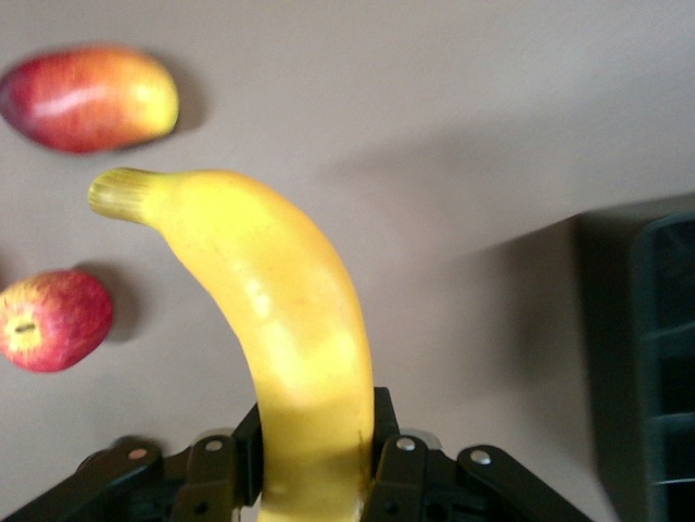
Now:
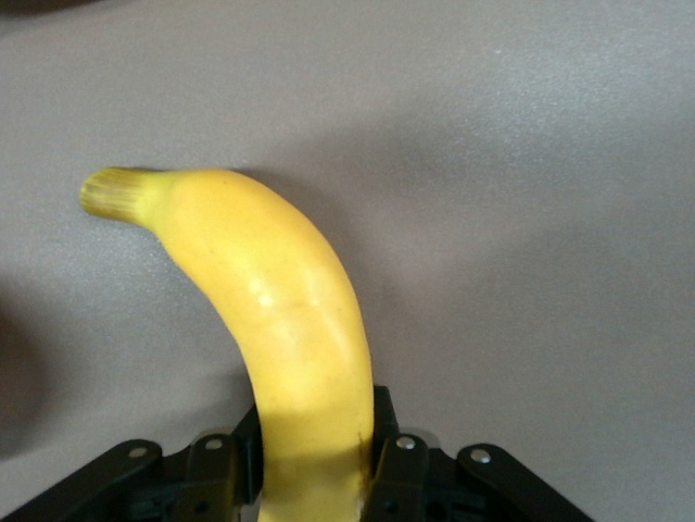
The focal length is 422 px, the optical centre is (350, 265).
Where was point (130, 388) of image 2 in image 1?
[168, 315]
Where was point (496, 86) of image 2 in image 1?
[323, 176]
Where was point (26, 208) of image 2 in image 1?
[123, 234]
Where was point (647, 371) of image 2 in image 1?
[413, 317]
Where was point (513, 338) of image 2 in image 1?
hidden
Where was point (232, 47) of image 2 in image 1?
[203, 163]
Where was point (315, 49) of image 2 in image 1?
[238, 163]
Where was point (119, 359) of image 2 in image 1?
[163, 302]
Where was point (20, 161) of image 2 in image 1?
hidden
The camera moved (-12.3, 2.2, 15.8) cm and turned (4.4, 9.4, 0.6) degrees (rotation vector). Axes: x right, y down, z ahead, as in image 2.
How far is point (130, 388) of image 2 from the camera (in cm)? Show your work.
Same point in image 1: (168, 315)
Lens distortion: small
Corrected for the turn = (168, 315) rotated by (-4.4, -9.4, -0.6) degrees = (76, 357)
Disparity in x = 76 - 130 = -54 px
Pixels from centre = 76 - 350 = -274 px
Depth = (focal length * move right - pixels from centre * move ahead) / disparity = (422 * (-12.3) - (-274) * 15.8) / (-54) = (-5190.6 - (-4329.2)) / (-54) = -861.4 / (-54) = 16.0 cm
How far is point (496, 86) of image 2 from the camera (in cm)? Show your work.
Same point in image 1: (323, 176)
Lens distortion: small
Corrected for the turn = (323, 176) rotated by (-4.4, -9.4, -0.6) degrees = (252, 208)
Disparity in x = 252 - 496 = -244 px
Pixels from centre = 252 - 350 = -98 px
Depth = (focal length * move right - pixels from centre * move ahead) / disparity = (422 * (-12.3) - (-98) * 15.8) / (-244) = (-5190.6 - (-1548.4)) / (-244) = -3642.2 / (-244) = 14.9 cm
